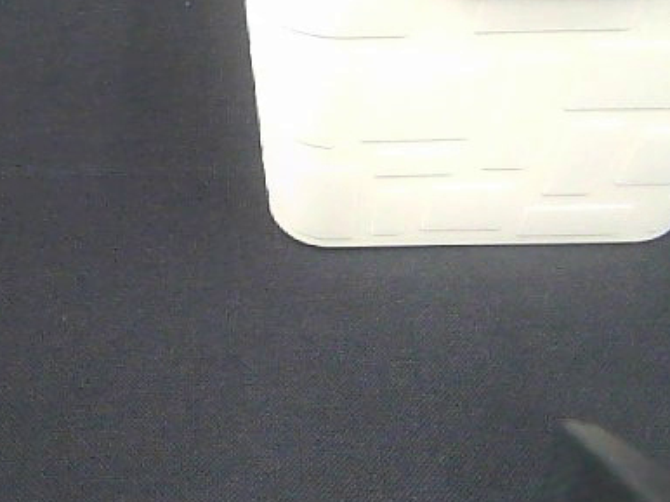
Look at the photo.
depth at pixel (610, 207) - 441 millimeters.
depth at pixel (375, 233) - 449 millimeters.
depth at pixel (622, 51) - 350 millimeters.
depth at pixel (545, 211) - 441 millimeters.
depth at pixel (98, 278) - 440 millimeters.
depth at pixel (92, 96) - 524 millimeters.
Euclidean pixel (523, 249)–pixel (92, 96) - 270 millimeters.
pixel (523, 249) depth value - 470 millimeters.
